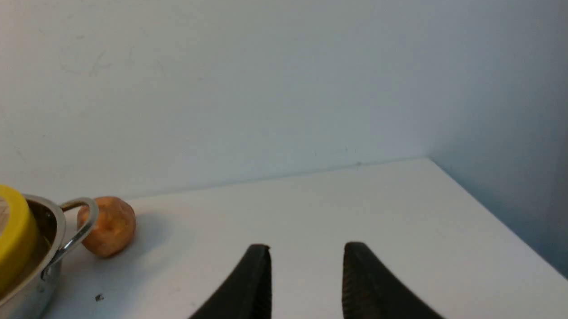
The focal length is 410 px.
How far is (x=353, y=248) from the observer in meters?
0.11

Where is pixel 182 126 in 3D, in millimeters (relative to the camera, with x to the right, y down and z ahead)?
(-134, -44, 545)

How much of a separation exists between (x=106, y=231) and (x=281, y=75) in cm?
27.5

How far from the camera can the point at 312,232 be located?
18.30 inches

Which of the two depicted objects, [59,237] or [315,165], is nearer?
[59,237]

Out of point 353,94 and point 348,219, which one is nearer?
point 348,219

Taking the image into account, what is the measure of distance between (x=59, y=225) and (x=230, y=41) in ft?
0.90

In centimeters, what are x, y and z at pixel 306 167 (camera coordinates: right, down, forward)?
(3.2, 1.2, 59.6)

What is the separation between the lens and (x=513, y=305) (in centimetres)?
34.9

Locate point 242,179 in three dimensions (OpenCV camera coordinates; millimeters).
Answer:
(-61, 29, 592)

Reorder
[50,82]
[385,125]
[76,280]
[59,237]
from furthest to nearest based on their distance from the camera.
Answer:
[385,125] > [50,82] > [76,280] > [59,237]

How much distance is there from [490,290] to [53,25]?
530 mm

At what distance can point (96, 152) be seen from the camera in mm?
548

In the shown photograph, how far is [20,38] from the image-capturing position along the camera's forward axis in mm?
470

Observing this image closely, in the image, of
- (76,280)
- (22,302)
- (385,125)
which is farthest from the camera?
(385,125)

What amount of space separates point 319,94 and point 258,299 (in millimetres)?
474

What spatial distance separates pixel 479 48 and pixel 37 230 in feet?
1.83

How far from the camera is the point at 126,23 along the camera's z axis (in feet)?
1.56

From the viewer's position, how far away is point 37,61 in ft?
1.59

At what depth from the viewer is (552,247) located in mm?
740

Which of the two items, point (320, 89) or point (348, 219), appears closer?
point (348, 219)

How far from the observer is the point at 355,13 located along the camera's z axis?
19.78 inches

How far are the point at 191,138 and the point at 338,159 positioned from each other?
211mm
